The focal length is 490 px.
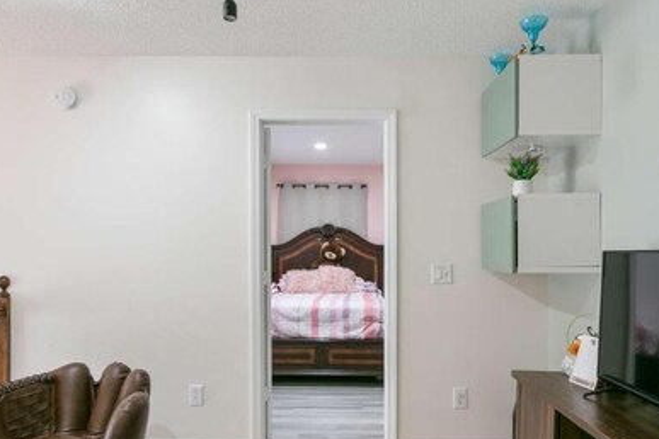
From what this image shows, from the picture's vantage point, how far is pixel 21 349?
125 inches

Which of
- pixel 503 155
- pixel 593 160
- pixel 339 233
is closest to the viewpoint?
pixel 593 160

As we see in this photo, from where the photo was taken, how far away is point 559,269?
7.61ft

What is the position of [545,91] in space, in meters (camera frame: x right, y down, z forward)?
(1.04, -0.62, 2.32)

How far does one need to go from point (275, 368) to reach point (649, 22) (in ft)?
13.1

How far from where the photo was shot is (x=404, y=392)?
116 inches

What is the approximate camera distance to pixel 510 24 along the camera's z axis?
259cm

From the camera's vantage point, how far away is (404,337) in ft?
9.70

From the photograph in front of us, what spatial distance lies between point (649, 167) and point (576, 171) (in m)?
0.64

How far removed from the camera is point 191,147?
10.3 ft

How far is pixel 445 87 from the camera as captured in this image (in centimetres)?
301

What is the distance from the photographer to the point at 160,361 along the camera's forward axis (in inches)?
123

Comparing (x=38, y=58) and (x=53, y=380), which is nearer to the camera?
(x=53, y=380)

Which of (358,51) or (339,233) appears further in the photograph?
(339,233)

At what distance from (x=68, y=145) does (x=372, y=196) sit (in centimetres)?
416

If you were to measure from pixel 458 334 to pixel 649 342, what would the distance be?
4.70ft

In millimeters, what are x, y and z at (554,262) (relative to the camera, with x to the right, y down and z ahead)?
(1099, 213, 2316)

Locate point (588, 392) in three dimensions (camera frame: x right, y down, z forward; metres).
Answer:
(1.05, 0.70, 1.89)

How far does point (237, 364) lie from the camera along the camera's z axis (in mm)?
3079

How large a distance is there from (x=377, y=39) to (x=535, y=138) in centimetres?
106

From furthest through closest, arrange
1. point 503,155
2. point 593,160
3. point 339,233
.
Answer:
point 339,233 > point 503,155 > point 593,160

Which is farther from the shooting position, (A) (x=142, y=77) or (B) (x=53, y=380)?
(A) (x=142, y=77)

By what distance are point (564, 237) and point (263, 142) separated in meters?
1.86
